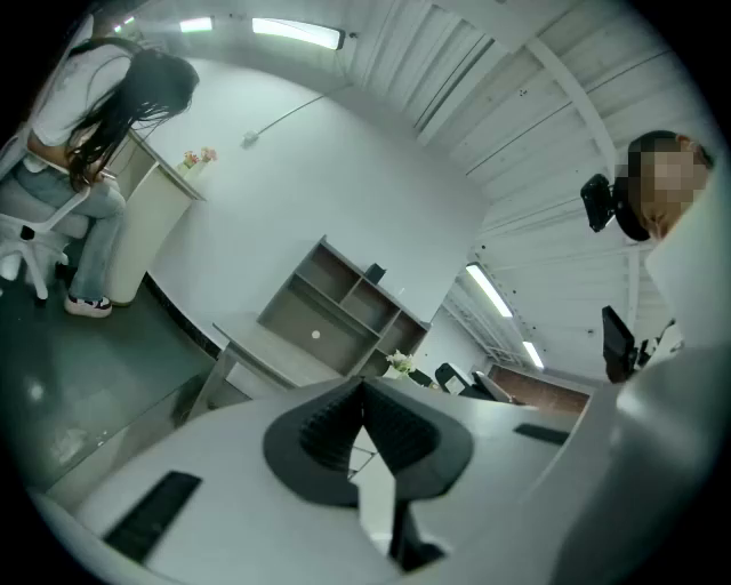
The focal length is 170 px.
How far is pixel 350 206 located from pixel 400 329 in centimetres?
91.4

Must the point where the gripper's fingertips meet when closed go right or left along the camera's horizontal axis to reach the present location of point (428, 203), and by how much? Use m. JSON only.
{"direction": "right", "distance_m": 0.515}

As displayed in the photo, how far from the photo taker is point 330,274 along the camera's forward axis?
1045 millimetres

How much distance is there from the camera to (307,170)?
1023 millimetres

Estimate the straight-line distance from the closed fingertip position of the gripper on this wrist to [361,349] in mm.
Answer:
1019

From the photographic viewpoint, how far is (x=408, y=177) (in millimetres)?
1235

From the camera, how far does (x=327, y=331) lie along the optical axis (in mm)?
1034

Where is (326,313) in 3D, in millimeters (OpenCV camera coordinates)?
(-238, 122, 1034)

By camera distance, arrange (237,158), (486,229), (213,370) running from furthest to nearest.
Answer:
(486,229) > (237,158) > (213,370)

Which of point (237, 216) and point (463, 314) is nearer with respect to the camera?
point (237, 216)

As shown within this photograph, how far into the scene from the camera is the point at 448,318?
4.292 metres

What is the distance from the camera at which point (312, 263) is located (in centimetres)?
101.5

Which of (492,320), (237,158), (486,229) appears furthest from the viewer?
(492,320)

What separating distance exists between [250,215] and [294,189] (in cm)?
33.1

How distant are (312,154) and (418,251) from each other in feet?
3.517

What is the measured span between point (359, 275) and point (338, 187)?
65.7cm

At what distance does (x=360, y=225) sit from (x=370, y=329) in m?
0.683

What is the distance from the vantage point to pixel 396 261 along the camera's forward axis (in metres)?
1.179

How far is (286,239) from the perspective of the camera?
0.983 metres

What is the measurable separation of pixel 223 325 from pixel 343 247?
79.0 centimetres

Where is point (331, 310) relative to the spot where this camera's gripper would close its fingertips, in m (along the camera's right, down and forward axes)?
(-0.211, 0.047, 0.924)

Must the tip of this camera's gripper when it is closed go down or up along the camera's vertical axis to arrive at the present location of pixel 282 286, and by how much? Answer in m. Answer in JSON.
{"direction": "up", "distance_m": 0.093}

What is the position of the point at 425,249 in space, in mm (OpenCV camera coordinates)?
(458, -336, 1248)

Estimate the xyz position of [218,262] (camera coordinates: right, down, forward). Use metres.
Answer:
(-0.901, -0.195, 0.867)

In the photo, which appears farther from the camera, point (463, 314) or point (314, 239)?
point (463, 314)

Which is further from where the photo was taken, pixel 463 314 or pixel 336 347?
pixel 463 314

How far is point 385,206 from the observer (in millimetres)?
1169
